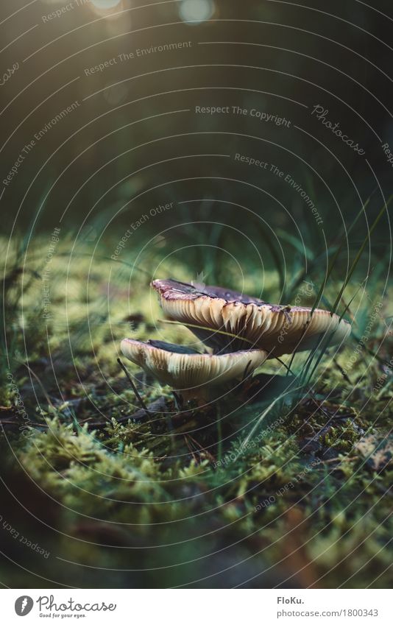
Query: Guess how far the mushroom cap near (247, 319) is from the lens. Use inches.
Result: Approx. 12.1 inches
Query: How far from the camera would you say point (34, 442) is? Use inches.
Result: Approx. 13.0 inches
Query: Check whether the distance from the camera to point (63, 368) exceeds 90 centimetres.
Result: No
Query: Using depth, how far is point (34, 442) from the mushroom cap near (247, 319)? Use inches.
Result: Approx. 4.9 inches
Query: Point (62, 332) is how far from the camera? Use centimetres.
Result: Approx. 41.9 centimetres
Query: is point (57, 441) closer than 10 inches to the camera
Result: No
